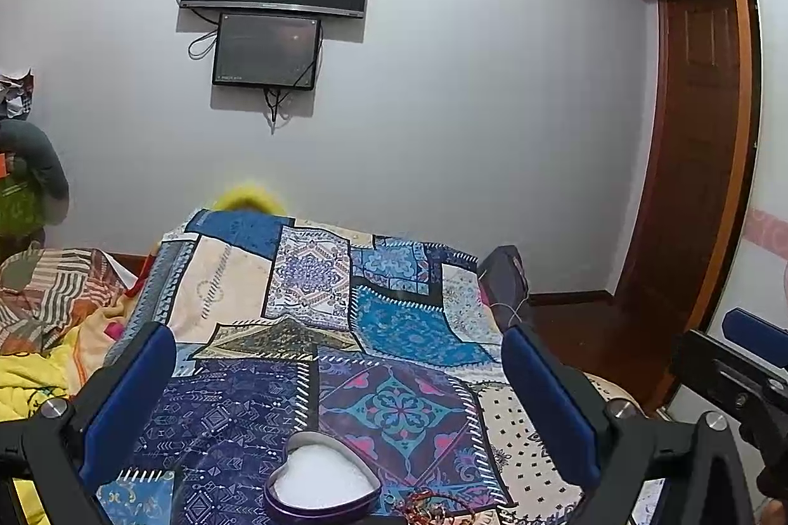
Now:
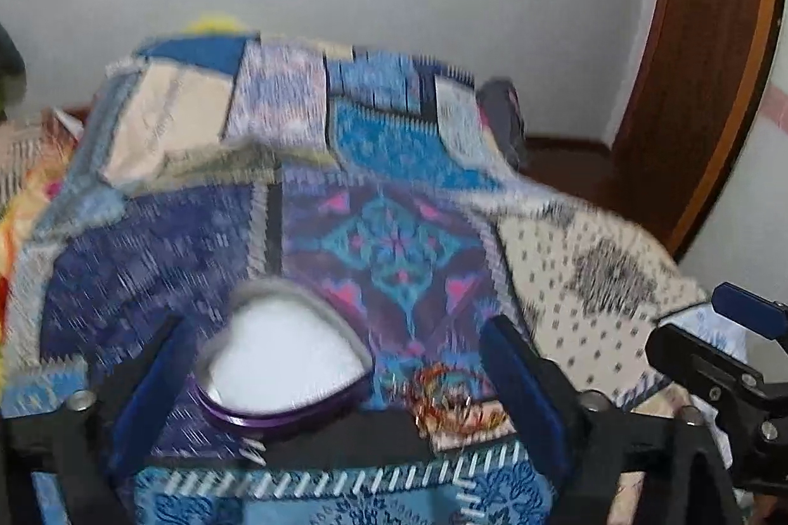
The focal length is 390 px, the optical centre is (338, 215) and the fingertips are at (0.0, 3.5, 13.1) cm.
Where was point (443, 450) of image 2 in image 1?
out of view
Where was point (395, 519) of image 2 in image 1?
out of view
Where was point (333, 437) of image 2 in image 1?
out of view
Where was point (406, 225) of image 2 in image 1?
[408, 398]
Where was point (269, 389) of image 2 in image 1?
[312, 499]
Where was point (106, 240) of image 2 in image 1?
[186, 392]
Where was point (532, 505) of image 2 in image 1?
out of view
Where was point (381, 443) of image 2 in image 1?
out of view
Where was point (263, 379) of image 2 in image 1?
[308, 492]
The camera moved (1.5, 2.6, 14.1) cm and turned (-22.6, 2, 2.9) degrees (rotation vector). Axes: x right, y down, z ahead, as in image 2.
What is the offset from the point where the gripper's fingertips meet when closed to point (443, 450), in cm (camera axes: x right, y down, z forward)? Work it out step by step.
Same point in image 1: out of view, so can't triangulate
Estimated depth ~ 19.5 cm
Right of the camera ~ 6.3 cm
Down from the camera ~ 14.0 cm
From the fingertips = (right, down, depth) - fingertips = (6.3, 14.0, 19.5) - (0.0, 3.5, 13.1) = (6.3, 10.5, 6.4) cm
Between the fingers? no
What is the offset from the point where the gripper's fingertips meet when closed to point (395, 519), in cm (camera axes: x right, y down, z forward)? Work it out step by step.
Same point in image 1: out of view, so can't triangulate
Estimated depth ~ 15.6 cm
Right of the camera ~ 3.0 cm
Down from the camera ~ 15.9 cm
From the fingertips = (right, down, depth) - fingertips = (3.0, 15.9, 15.6) - (0.0, 3.5, 13.1) = (3.0, 12.4, 2.5) cm
Between the fingers? no
